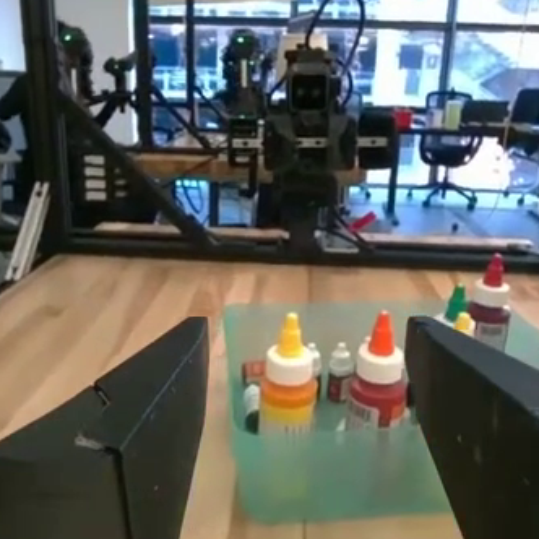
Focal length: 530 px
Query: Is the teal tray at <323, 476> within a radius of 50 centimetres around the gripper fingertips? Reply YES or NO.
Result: YES
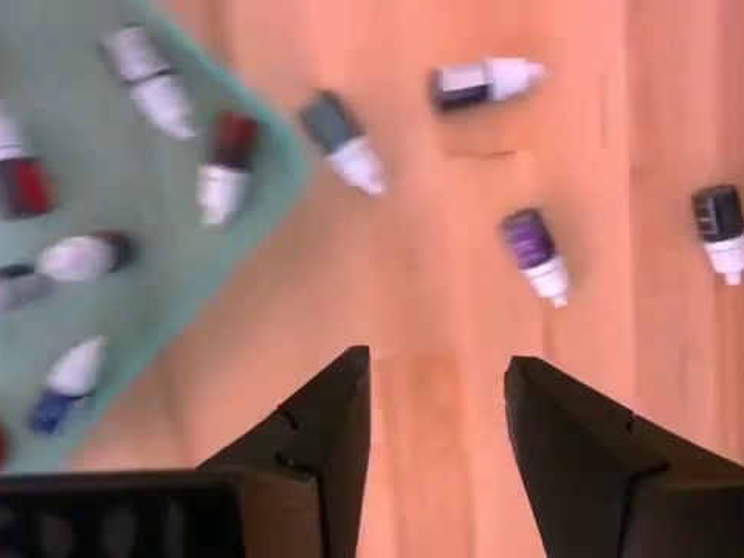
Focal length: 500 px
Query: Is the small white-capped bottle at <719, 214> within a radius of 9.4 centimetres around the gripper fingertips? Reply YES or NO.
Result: NO
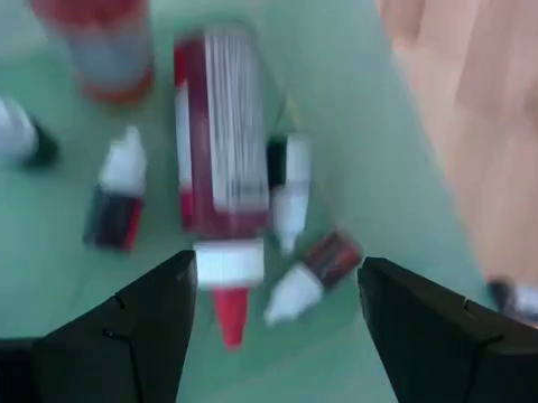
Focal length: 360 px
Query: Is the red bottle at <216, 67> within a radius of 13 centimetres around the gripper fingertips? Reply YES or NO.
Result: YES
